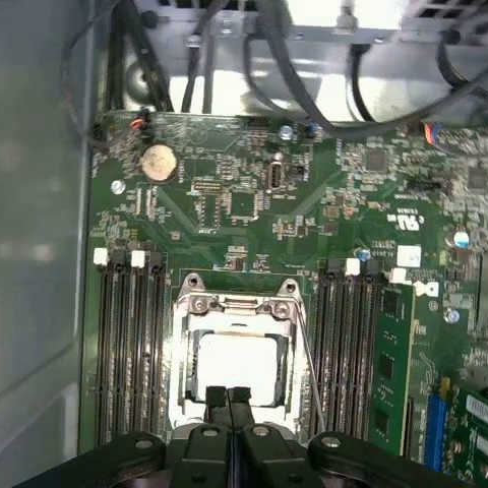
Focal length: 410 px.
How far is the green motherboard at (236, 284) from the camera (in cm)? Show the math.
True size ≈ 22.5 cm
Edge pixels: (86, 280), (478, 293)
Size in the image = √((478 − 86)² + (293 − 280)²) = 392 px
Distance = focal length × true size ÷ size in the image = 410 × 22.5 ÷ 392 = 23.5 cm
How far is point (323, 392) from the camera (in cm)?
23.1
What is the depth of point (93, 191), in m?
0.23
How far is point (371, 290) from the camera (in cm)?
22.8
